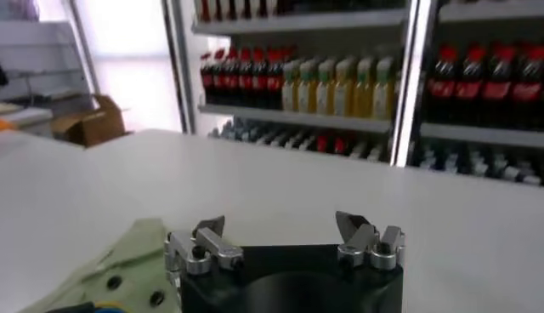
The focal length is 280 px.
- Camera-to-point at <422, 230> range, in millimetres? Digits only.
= 314
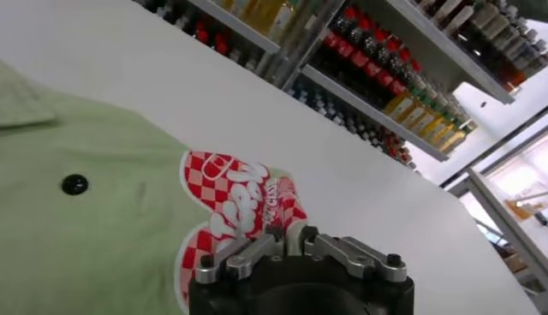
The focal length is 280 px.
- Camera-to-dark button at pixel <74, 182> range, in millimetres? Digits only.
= 206
